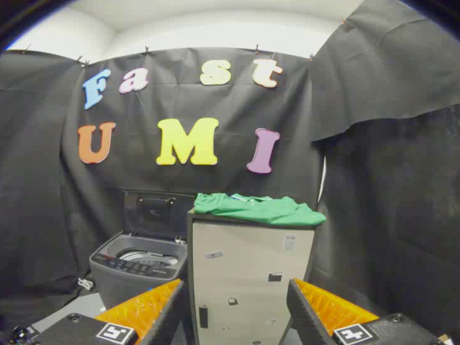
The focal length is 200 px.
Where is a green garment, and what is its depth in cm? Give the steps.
Pixel: (260, 207)
Edges: (193, 207), (320, 212)
Size in pixels = √((320 - 193)² + (212 - 207)²) = 127 px
Physical size ≈ 37.5 cm
Depth = focal length × physical size / size in pixels = 200 × 37.5 / 127 = 59.1 cm
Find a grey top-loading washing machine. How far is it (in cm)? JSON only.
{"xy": [137, 270], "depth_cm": 55.2}
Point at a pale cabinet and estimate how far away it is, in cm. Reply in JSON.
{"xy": [244, 289], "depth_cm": 59.9}
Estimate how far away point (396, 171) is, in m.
0.542
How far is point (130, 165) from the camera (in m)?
1.077
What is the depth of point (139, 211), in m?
0.839
